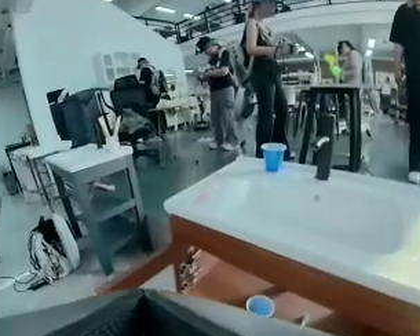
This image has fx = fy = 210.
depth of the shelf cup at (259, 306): 0.53 meters
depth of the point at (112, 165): 1.07 meters
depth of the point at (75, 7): 2.57 meters
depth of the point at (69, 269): 1.07 meters
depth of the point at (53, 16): 2.18 meters
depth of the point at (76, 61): 2.77 meters
